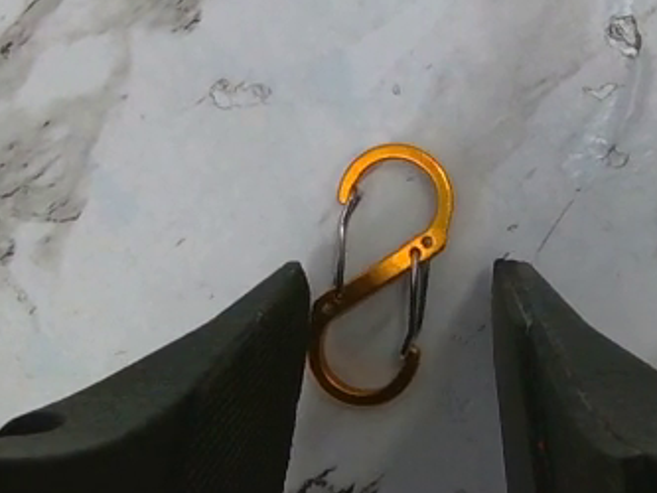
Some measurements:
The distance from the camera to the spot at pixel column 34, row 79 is 6.6 in.
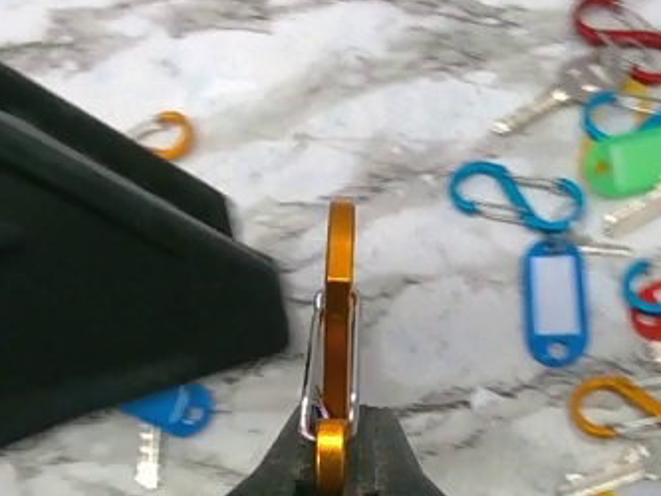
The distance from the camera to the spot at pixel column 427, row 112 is 12.8 in.
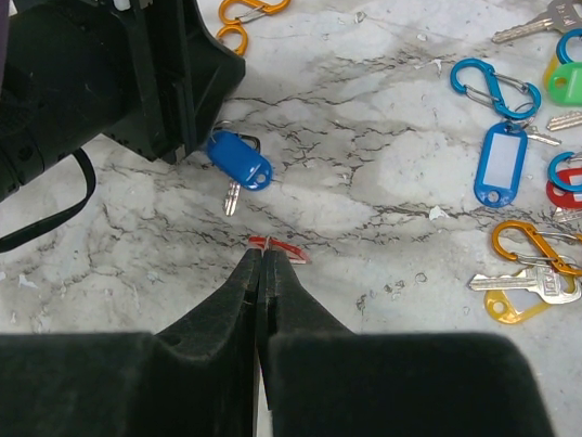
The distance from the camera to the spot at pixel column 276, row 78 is 10.8 in.
